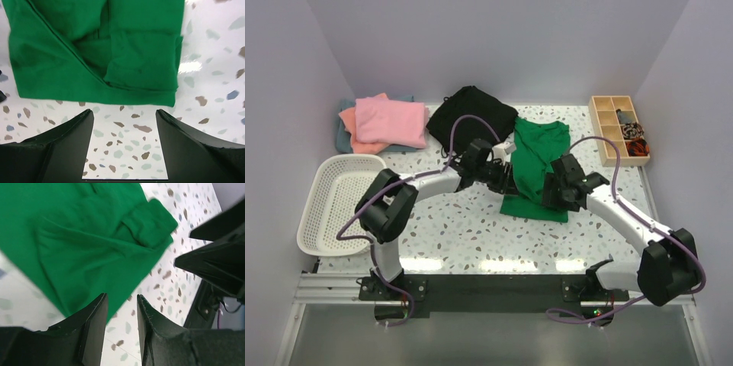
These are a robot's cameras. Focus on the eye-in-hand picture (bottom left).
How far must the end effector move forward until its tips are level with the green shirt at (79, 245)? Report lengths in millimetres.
roughly 68 millimetres
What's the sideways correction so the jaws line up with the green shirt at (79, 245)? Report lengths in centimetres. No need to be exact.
left 5 centimetres
